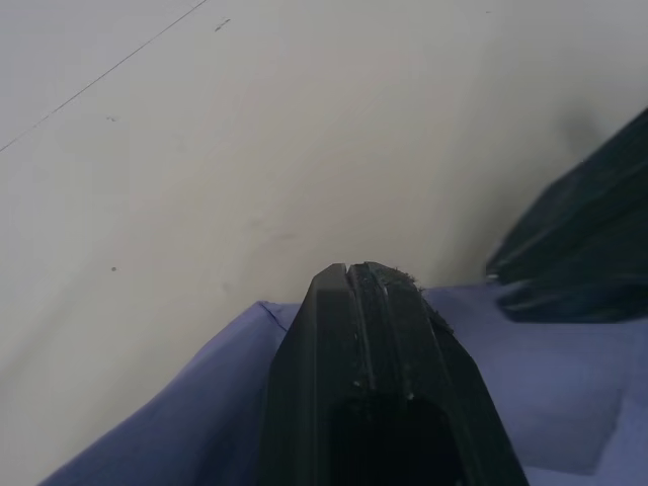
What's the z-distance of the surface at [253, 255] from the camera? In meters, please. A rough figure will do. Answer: 0.12
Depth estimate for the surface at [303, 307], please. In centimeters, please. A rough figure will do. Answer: 7
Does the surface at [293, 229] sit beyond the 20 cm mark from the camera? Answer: no
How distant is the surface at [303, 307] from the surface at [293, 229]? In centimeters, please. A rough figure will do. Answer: 5
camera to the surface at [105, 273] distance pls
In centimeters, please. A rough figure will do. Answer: 12
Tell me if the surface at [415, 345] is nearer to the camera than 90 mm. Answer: yes
